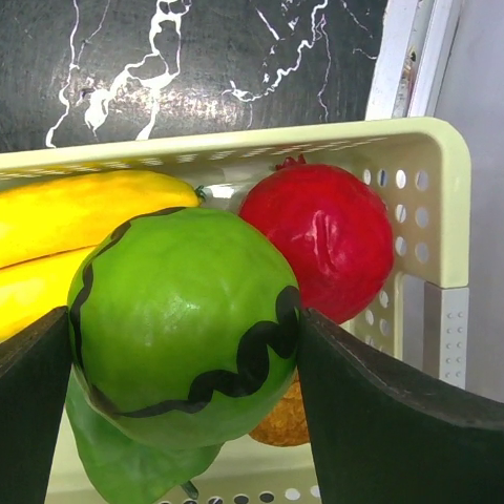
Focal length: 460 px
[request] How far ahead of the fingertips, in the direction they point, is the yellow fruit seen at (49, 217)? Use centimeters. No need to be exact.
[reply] 7 centimeters
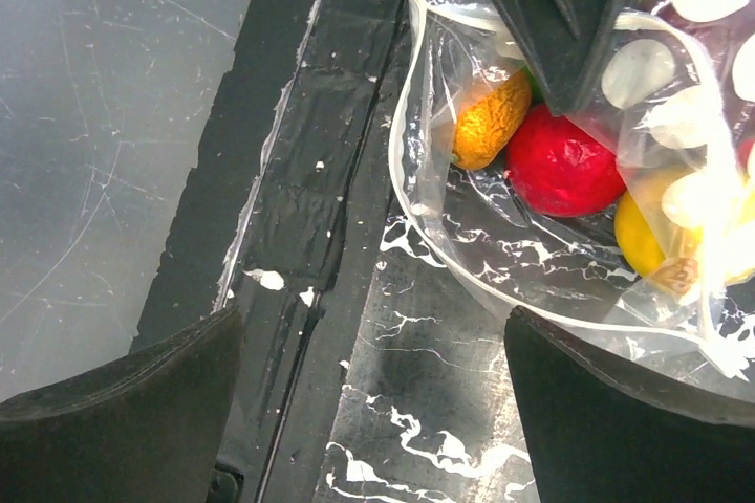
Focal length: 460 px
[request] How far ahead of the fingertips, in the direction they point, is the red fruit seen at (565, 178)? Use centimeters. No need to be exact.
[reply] 11 centimeters
